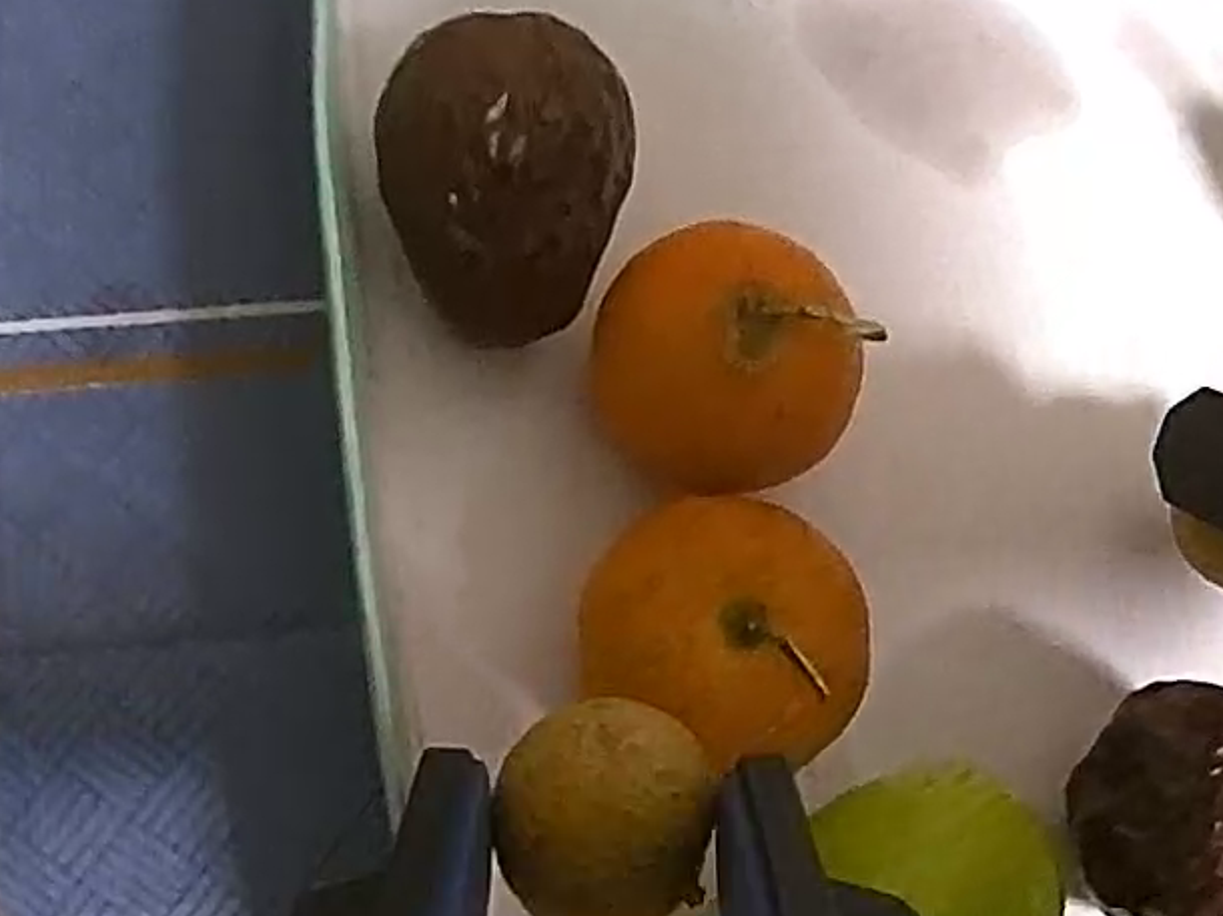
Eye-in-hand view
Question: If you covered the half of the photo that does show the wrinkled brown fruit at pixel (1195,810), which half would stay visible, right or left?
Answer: left

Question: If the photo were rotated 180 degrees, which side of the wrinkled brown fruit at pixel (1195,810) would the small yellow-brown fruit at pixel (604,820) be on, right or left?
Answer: right

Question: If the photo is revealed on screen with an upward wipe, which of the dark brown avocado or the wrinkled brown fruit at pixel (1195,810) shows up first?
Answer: the wrinkled brown fruit

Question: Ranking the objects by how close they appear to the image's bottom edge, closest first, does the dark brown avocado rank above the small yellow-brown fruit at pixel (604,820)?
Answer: no

